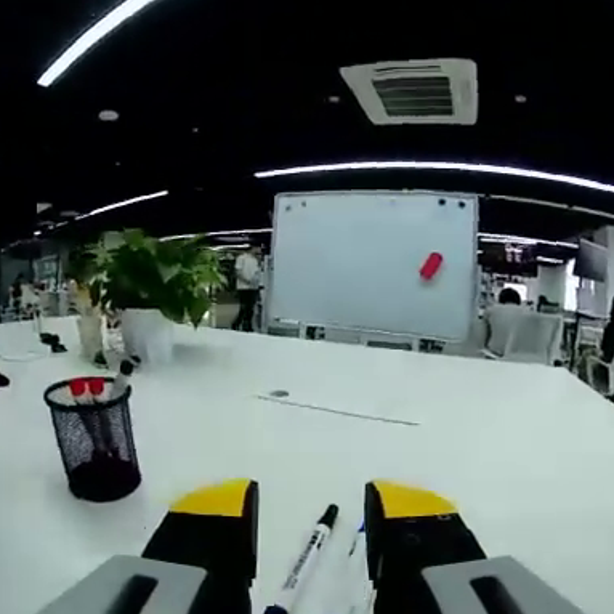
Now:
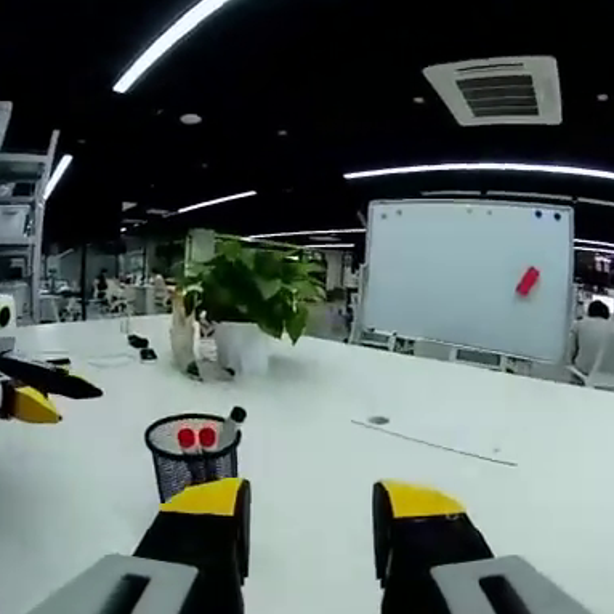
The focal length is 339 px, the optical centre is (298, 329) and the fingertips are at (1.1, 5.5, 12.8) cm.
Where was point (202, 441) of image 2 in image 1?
[92, 390]
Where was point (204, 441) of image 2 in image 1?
[94, 390]
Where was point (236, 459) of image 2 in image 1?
[128, 412]
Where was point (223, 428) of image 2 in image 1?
[114, 383]
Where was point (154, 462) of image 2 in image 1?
[55, 419]
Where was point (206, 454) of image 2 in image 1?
[97, 405]
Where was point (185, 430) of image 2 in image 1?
[77, 379]
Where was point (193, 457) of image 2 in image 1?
[86, 410]
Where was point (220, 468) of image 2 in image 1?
[113, 421]
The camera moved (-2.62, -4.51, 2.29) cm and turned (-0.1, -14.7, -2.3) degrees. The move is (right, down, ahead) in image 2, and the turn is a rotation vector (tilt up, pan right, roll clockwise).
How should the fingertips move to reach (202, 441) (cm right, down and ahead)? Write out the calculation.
Match in image 1: (92, 390)
Lens distortion: noticeable, but triangulation still works here
With the camera's turn undone = (92, 390) rotated by (0.1, 14.7, 2.3) degrees = (195, 377)
Parallax in y = 377 - 441 = -64 px
Pixels from centre = 377 - 329 = 48 px
Depth = (focal length * move down - pixels from centre * move ahead) / parallax = (339 * (-4.51) - 48 * 2.29) / (-64) = (-1528.89 - 109.92) / (-64) = -1638.81 / (-64) = 25.6 cm
Right of the camera: about -7.8 cm
Down from the camera: about 9.1 cm
From the fingertips = (right, down, depth) - fingertips = (-7.8, 9.1, 25.6) - (1.1, 5.5, 12.8) = (-8.9, 3.6, 12.8) cm
Is that point where the fingertips would close? no
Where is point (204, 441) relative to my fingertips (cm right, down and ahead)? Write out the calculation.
Match in image 1: (94, 390)
Lens distortion: noticeable, but triangulation still works here
With the camera's turn undone = (94, 390) rotated by (0.1, 14.7, 2.3) degrees = (197, 377)
Parallax in y = 377 - 441 = -64 px
Pixels from centre = 377 - 329 = 48 px
Depth = (focal length * move down - pixels from centre * move ahead) / parallax = (339 * (-4.51) - 48 * 2.29) / (-64) = (-1528.89 - 109.92) / (-64) = -1638.81 / (-64) = 25.6 cm
Right of the camera: about -7.6 cm
Down from the camera: about 9.1 cm
From the fingertips = (right, down, depth) - fingertips = (-7.6, 9.1, 25.6) - (1.1, 5.5, 12.8) = (-8.7, 3.6, 12.8) cm
Is that point where the fingertips would close? no
